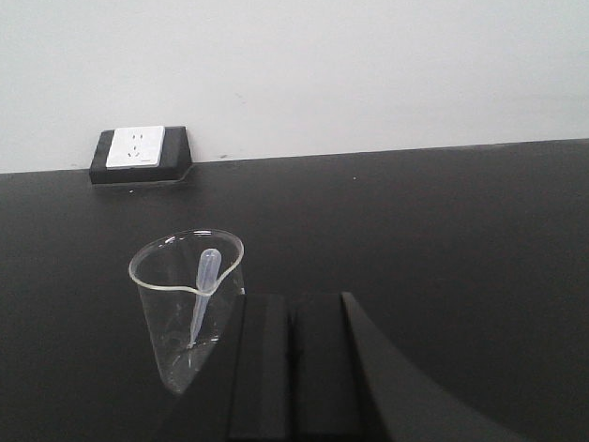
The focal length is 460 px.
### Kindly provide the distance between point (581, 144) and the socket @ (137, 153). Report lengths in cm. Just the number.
71.7

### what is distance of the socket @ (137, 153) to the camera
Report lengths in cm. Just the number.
76.5

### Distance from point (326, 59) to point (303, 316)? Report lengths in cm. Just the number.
70.9

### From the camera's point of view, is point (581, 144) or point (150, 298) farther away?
point (581, 144)

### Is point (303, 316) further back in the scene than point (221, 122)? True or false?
false

